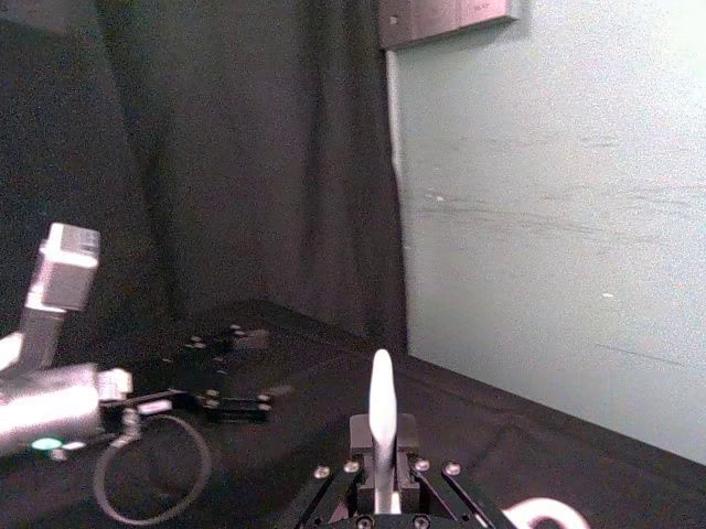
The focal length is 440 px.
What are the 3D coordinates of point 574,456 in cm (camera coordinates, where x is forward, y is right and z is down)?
(41.4, 21.3, 18.4)

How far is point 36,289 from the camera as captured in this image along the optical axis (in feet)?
0.89

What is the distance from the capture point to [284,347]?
693mm

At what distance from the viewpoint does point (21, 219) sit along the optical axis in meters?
0.67

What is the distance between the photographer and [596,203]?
68.7 centimetres

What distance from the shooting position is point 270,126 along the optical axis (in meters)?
0.84

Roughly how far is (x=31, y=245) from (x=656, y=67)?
0.96m

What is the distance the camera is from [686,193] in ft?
1.98

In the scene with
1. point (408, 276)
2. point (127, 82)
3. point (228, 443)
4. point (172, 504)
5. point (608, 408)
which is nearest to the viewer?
point (172, 504)

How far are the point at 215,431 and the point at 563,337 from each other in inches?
24.00

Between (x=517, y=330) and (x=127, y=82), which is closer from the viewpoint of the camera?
(x=127, y=82)

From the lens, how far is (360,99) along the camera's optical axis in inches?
34.70

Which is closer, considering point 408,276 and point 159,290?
point 159,290

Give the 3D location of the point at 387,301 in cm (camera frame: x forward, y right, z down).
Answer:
(98.5, 8.0, 8.1)

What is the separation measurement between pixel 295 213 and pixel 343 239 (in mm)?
123

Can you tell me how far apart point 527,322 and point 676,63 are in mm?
462

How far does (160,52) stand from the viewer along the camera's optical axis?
28.11 inches

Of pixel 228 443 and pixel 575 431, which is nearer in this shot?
pixel 575 431

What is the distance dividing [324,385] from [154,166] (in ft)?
1.61

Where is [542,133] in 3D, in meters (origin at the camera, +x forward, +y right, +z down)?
(0.718, 0.315, -0.219)

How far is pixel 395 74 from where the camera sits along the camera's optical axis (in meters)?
0.89

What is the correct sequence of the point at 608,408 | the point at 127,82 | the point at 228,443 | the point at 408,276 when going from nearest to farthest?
the point at 228,443 → the point at 127,82 → the point at 608,408 → the point at 408,276

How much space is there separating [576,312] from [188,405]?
65.4cm
